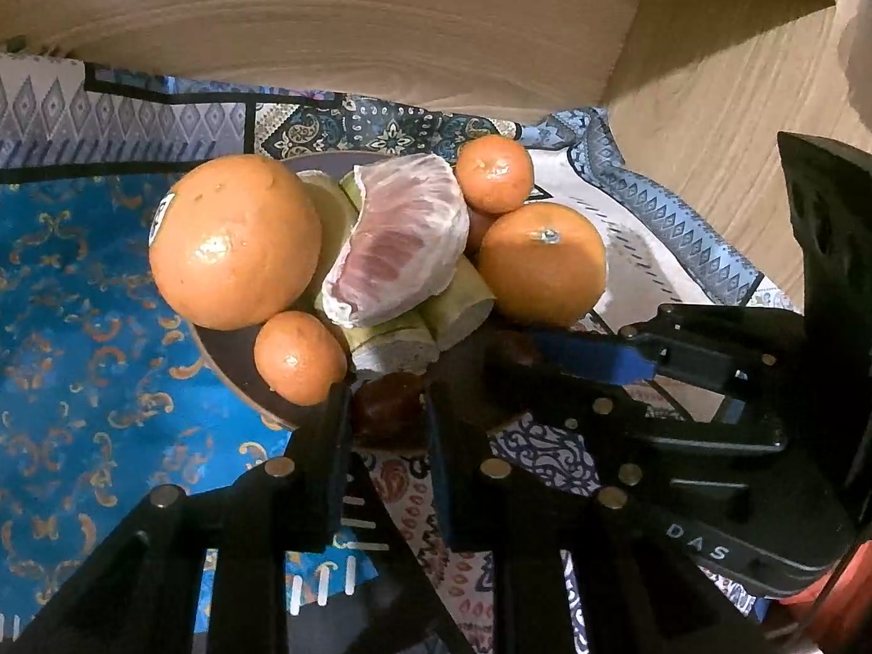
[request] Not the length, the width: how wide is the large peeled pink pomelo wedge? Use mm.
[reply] Roughly 41 mm.
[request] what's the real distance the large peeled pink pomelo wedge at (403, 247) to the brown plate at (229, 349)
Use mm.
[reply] Roughly 76 mm.
